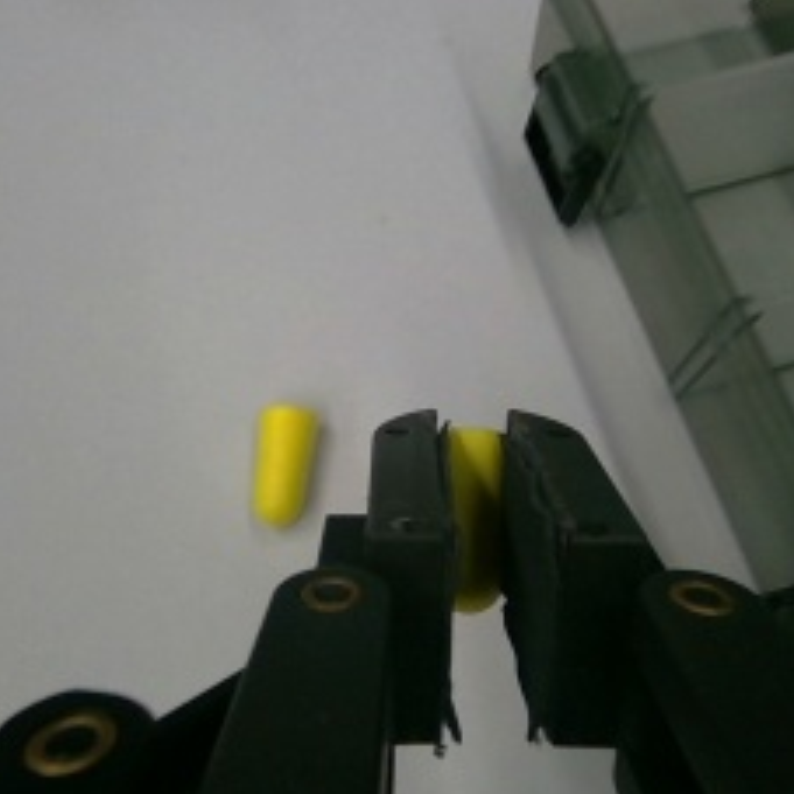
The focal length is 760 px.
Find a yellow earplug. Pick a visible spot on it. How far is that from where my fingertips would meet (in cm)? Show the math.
Where the fingertips would meet: pixel (453, 474), depth ≈ 11.2 cm
Yellow earplug: pixel (288, 424), depth ≈ 15.7 cm
Ahead = object depth − fingertip depth = 15.7 − 11.2 = 4.5 cm
Right of the fingertips ≈ -3.0 cm
Down from the fingertips ≈ -0.7 cm
Distance = √(ahead² + right² + down²) = √(4.5² + (-3.0)² + (-0.7)²) = 5.5 cm
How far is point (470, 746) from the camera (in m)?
0.147
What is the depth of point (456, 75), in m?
0.201
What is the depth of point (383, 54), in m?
0.203
